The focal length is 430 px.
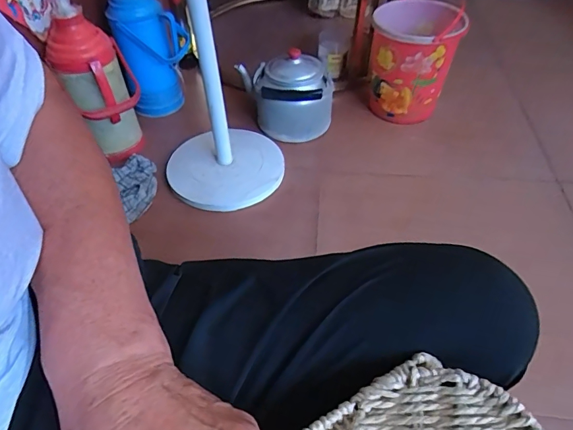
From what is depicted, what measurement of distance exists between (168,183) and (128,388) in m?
0.911

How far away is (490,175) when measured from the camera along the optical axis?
44.50 inches

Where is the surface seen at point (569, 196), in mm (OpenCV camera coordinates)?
(704, -44, 1084)

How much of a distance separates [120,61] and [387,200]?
2.463 feet

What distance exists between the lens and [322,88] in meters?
1.120

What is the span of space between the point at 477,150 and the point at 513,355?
3.362ft

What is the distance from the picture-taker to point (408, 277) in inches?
12.09

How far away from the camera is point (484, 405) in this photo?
250 millimetres

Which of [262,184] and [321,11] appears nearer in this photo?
[262,184]

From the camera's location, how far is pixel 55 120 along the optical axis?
306 millimetres

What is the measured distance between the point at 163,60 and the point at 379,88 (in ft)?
1.964

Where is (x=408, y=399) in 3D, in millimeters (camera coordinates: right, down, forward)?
(76, 115, 262)

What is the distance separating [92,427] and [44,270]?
0.097m

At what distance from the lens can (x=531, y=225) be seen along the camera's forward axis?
3.274ft

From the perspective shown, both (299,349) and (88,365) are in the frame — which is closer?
(88,365)

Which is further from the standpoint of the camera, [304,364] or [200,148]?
[200,148]

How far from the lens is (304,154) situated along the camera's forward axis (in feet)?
3.952

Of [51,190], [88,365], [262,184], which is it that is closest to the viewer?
[88,365]

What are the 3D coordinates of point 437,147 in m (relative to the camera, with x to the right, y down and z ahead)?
(0.427, -0.190, 1.235)

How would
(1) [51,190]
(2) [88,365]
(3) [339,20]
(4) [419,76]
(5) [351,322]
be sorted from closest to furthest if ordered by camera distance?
(2) [88,365] → (1) [51,190] → (5) [351,322] → (4) [419,76] → (3) [339,20]

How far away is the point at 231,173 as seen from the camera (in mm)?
1093

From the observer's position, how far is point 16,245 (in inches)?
8.91

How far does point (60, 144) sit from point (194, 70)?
1.212 meters
